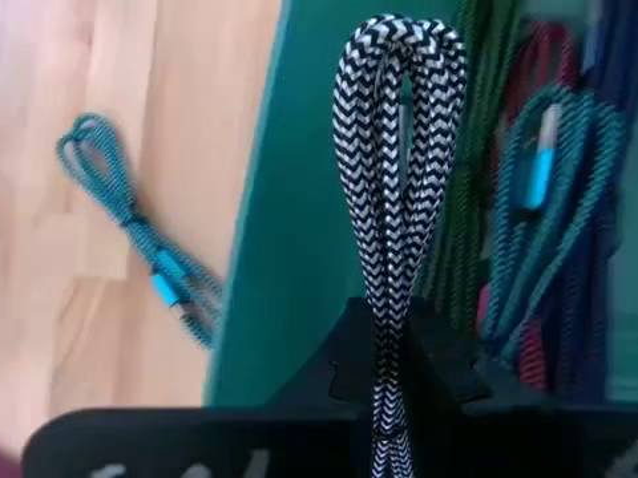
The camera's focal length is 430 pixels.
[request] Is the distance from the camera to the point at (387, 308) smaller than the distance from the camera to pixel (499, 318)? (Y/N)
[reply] Y
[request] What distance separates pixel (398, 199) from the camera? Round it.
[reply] I'd say 9 cm.
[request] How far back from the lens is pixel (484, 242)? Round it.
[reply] Estimated at 16 cm.
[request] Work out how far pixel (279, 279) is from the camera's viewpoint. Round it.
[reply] It's roughly 13 cm from the lens.
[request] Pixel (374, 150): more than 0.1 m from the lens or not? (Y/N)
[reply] N
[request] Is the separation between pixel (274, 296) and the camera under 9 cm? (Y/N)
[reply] N
